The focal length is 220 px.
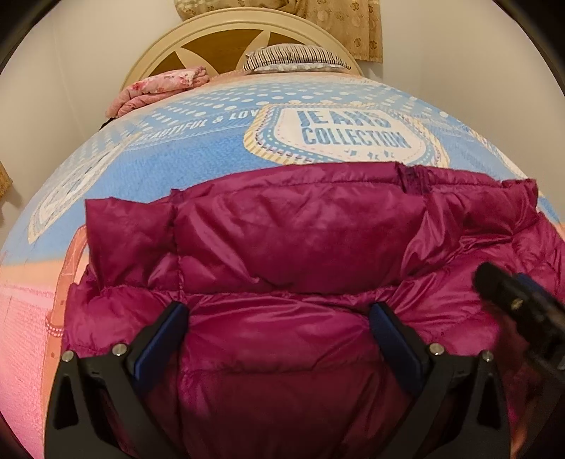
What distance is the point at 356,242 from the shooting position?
10.5 centimetres

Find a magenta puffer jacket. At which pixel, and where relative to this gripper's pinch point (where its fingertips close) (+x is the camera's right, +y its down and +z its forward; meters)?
(290, 247), offset (0.007, -0.031, -0.025)

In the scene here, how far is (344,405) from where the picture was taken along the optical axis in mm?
71

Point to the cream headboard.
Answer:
[226,35]

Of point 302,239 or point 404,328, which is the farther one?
point 302,239

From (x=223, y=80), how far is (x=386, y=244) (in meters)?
1.241

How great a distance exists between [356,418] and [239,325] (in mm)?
73

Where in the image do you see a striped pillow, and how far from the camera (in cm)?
[296, 58], 93.0 cm

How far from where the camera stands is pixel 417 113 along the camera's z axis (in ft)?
1.342

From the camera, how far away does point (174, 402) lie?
0.073 metres

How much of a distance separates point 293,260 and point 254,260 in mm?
20

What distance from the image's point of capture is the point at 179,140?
323mm

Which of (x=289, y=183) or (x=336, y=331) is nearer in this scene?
(x=336, y=331)

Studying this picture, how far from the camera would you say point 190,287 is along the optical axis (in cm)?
11.1

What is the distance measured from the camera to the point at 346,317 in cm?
10.1

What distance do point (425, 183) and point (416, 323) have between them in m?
0.094

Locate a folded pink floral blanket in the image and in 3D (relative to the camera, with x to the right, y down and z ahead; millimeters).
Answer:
[159,88], at (-590, -767, 773)

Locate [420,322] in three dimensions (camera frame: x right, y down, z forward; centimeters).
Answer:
(7.9, 4.5, 9.4)

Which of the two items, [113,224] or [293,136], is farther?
[293,136]

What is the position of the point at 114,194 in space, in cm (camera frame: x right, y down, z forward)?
(-22.4, -6.4, 23.5)

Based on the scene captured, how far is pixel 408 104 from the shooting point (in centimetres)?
47.0
